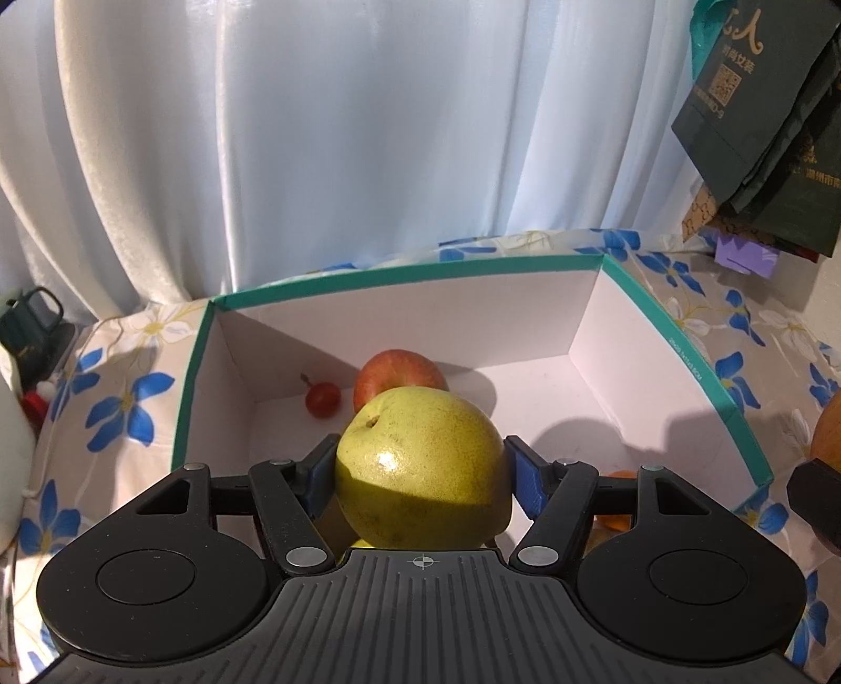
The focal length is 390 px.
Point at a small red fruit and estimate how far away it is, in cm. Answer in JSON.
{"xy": [322, 399], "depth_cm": 27.8}
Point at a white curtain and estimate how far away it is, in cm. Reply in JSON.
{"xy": [316, 132], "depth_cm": 31.7}
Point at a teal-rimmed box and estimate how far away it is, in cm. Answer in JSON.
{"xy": [473, 271], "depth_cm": 25.8}
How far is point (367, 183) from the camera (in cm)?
38.3
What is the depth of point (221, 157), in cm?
28.8
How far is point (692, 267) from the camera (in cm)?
47.9
